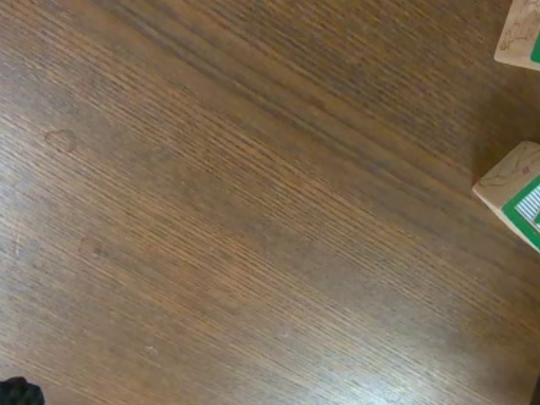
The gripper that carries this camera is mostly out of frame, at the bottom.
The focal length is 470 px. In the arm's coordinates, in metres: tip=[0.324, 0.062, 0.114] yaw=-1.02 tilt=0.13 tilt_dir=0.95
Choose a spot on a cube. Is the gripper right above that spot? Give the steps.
Cube: at (536, 189)
Going straight down, the gripper lands at: (285, 220)
Offset right in the picture ≈ 0.093 m
Offset up in the picture ≈ 0.024 m
Picture right, in the arm's axes = (cos(yaw), sin(yaw)) = (cos(-1.02), sin(-1.02)) = (0.523, -0.852)
Picture up, in the arm's axes = (-sin(yaw), cos(yaw)) = (0.852, 0.523)
Move = offset right * picture right + offset up * picture up = 0.093 * (0.523, -0.852) + 0.024 * (0.852, 0.523) = (0.069, -0.067) m
New position = tip + move = (0.324, 0.062) + (0.069, -0.067) = (0.393, -0.005) m
Distance to move = sqrt(0.069^2 + (-0.067)^2) = 0.096 m
Lined up (within 0.02 m)? 0.096 >= 0.02, so no
